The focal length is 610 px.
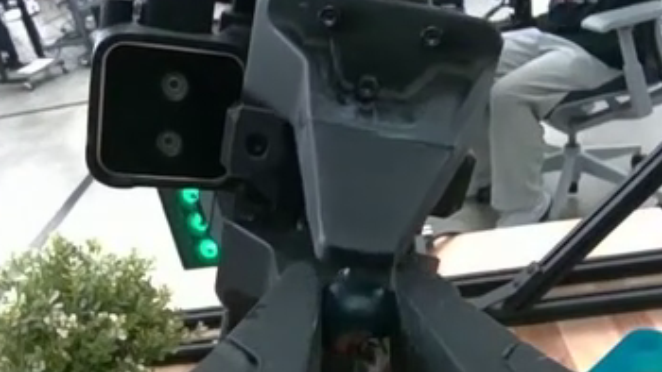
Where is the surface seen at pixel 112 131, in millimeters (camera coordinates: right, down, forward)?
(-66, -17, 183)

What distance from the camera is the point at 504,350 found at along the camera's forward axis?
0.240 ft

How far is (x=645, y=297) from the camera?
62.7cm

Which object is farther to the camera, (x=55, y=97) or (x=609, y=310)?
(x=55, y=97)

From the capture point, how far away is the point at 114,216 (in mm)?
3032

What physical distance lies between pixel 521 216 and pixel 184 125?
1.975 m

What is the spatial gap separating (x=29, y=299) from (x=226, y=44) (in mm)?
366

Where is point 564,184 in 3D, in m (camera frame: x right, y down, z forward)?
(0.773, -0.006, 2.061)

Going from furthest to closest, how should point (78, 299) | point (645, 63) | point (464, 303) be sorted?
1. point (645, 63)
2. point (78, 299)
3. point (464, 303)

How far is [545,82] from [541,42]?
0.409 feet

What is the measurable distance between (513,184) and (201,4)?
6.309 ft

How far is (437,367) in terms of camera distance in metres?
0.077

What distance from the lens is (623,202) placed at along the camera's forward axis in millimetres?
574

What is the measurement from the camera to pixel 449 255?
0.775 metres

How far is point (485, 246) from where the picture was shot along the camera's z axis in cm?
77.8

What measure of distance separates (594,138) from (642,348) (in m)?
2.026

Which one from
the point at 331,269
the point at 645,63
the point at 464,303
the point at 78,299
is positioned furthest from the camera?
the point at 645,63

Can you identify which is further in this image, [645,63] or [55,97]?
[55,97]

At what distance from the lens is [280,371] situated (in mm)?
66

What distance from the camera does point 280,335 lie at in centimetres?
7.6

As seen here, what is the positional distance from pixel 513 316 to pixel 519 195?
1454 mm

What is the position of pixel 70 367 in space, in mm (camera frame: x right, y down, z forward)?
(-201, 140, 463)
